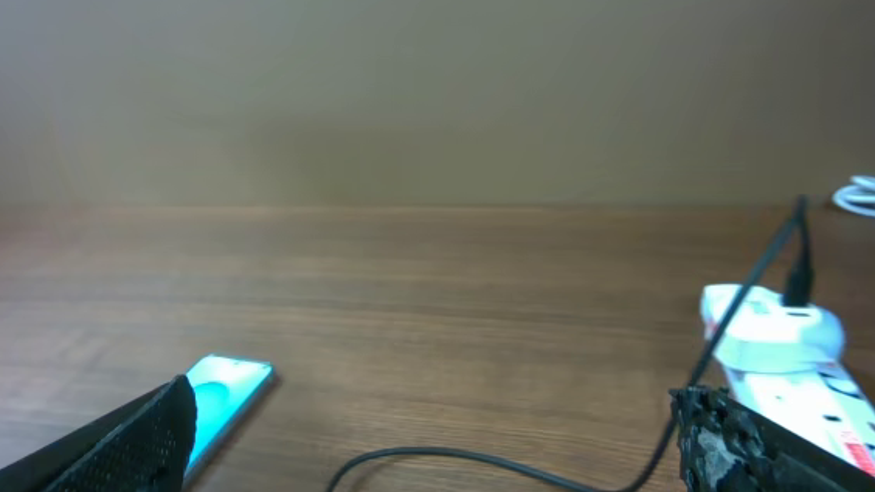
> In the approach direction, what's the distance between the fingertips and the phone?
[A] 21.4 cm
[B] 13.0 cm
A
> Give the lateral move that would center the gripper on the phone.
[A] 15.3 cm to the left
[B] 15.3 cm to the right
A
